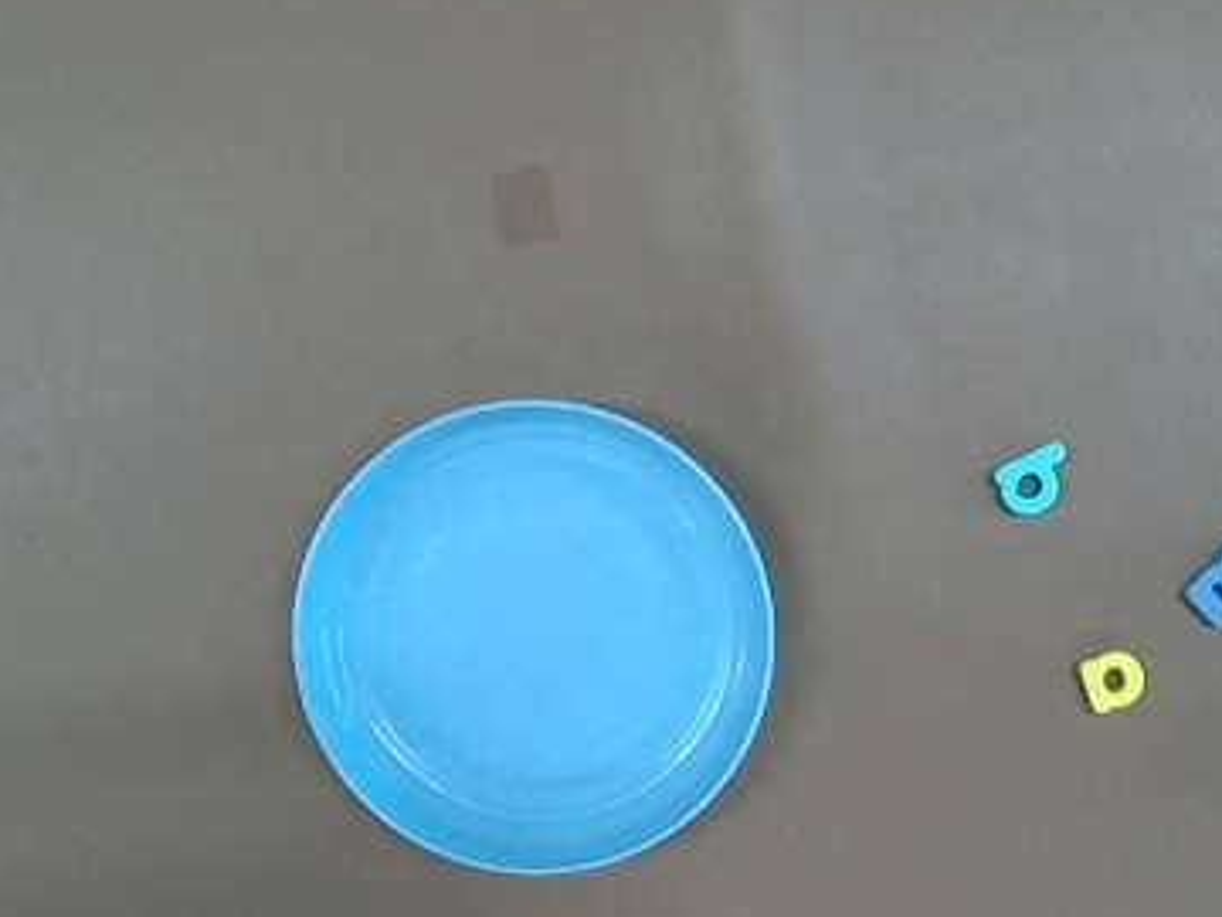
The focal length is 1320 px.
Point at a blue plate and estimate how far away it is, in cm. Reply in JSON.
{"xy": [534, 636], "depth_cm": 56.1}
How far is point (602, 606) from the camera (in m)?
0.560
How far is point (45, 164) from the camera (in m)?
0.538
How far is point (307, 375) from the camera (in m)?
0.550
